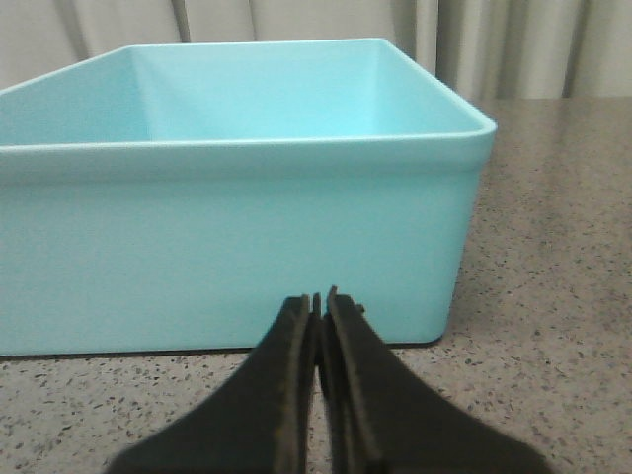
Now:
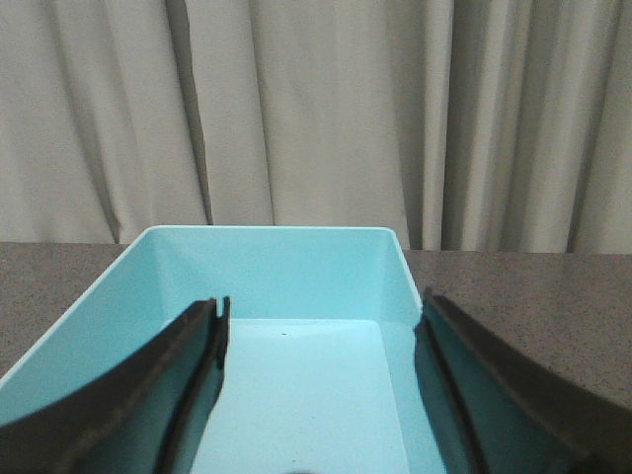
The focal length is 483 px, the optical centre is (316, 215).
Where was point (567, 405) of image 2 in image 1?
on the gripper
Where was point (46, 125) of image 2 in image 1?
out of view
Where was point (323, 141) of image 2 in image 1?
out of view
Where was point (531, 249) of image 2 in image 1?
[528, 94]
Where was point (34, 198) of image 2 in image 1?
[6, 62]
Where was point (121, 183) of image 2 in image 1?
[96, 40]
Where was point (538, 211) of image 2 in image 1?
[535, 51]
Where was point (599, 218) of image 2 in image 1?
[598, 57]
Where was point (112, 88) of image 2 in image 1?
out of view
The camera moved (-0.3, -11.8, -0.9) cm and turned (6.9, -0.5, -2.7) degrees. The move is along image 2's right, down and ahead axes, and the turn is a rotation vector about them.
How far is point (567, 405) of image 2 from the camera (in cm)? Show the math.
Match in image 1: it moves with the camera, so can't triangulate
Depth: about 6.9 cm
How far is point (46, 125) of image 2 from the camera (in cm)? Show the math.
Match in image 1: out of view, so can't triangulate
Depth: about 63.3 cm
